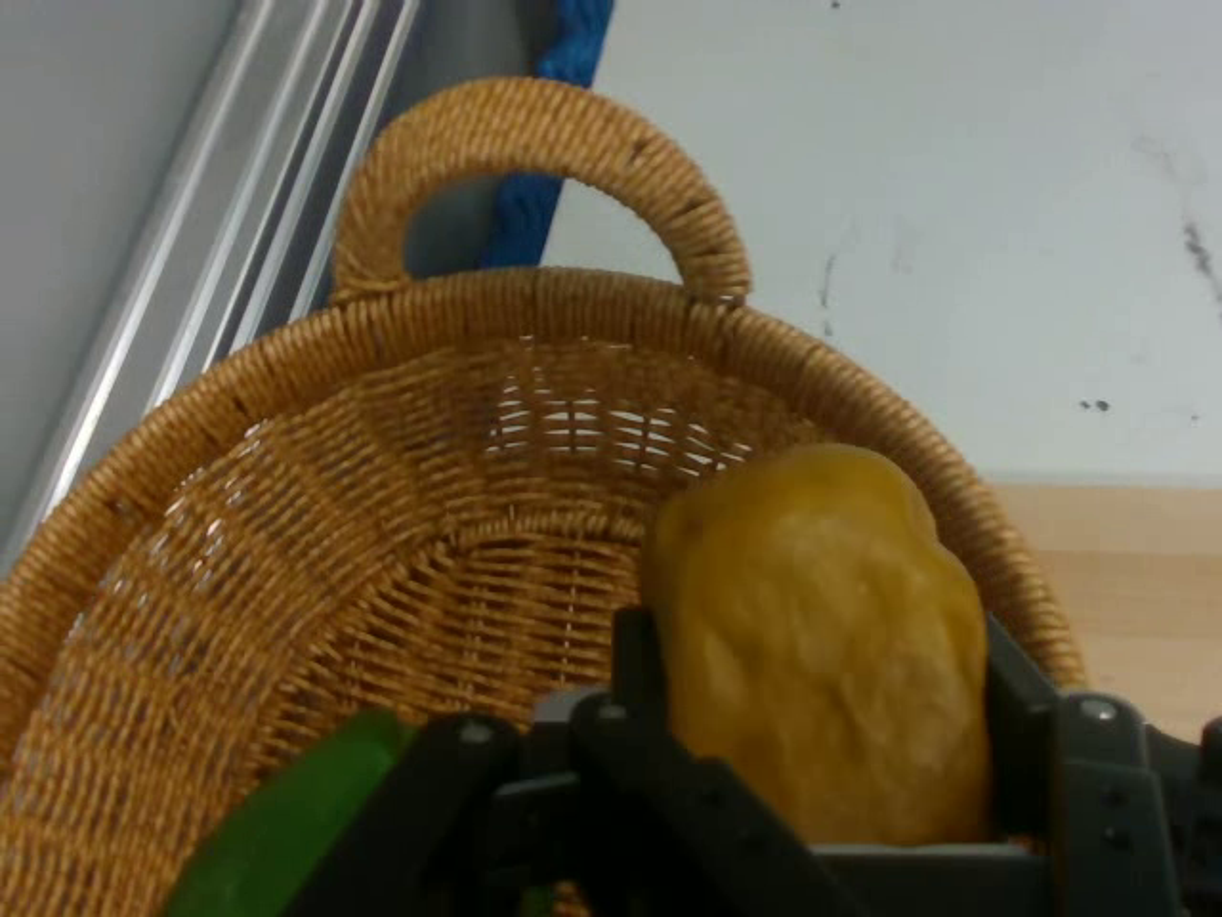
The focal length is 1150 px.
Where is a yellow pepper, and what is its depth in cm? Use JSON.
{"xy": [825, 642], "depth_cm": 14.7}
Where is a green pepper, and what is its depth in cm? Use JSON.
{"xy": [289, 831], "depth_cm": 24.7}
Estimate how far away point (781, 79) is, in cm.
43.4
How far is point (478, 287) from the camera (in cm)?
30.0
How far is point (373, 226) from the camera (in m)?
0.286
